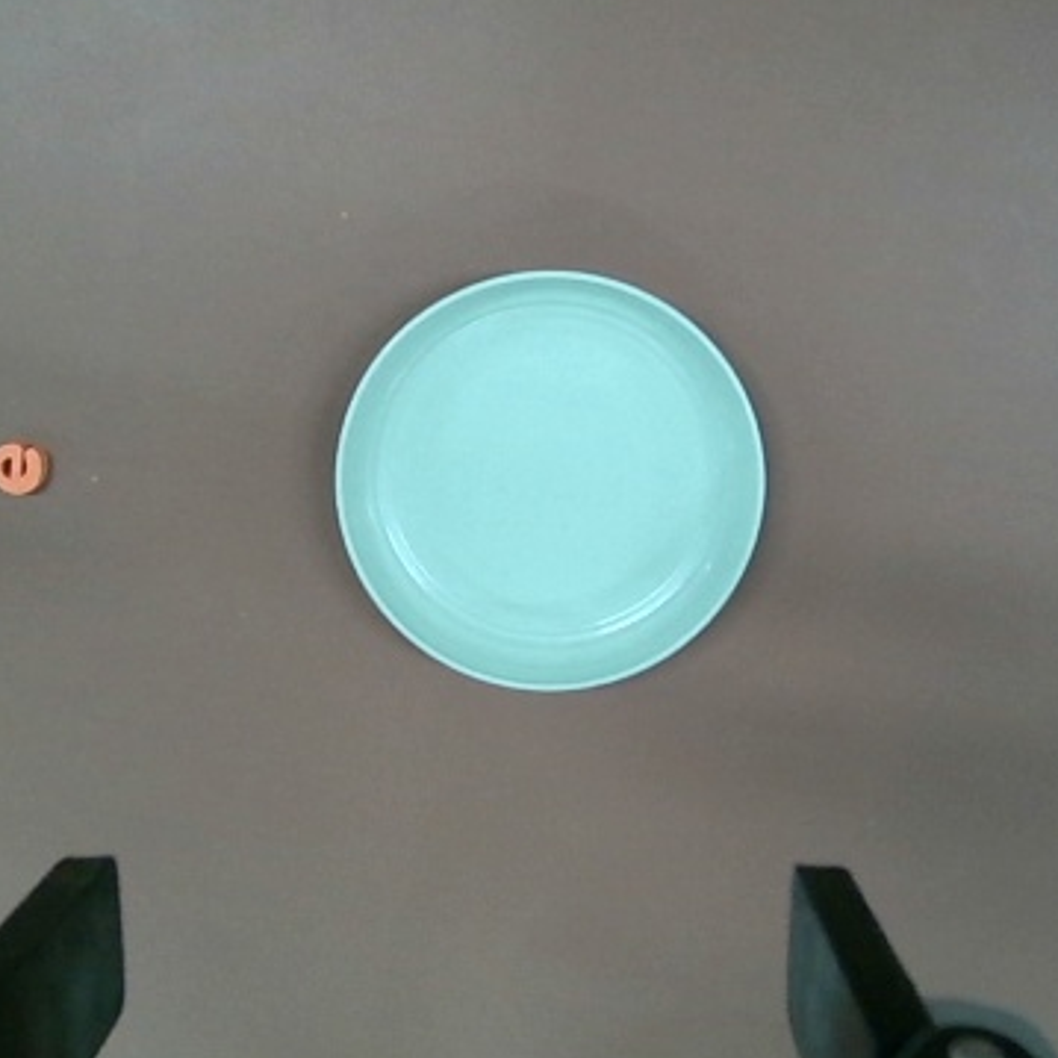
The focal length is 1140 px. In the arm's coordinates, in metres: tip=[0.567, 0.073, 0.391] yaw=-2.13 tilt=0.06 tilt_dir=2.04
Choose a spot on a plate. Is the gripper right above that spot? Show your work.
Plate: pixel (549, 455)
Spot straight below the gripper: (535, 464)
Gap right in the image ≈ 0.007 m
Gap up in the image ≈ 0.004 m
Image right, in the arm's axes = (cos(yaw), sin(yaw)) = (cos(-2.13), sin(-2.13)) = (-0.531, -0.848)
Image up, in the arm's axes = (-sin(yaw), cos(yaw)) = (0.848, -0.531)
Move = gap right × image right + gap up × image up = 0.007 × (-0.531, -0.848) + 0.004 × (0.848, -0.531) = (0.000, -0.008) m
New position = tip + move = (0.567, 0.073) + (0.000, -0.008) = (0.567, 0.065) m
Length of the move = √(0.000² + (-0.008)²) = 0.008 m
Lined up (within 0.02 m)? 0.008 < 0.02, so yes
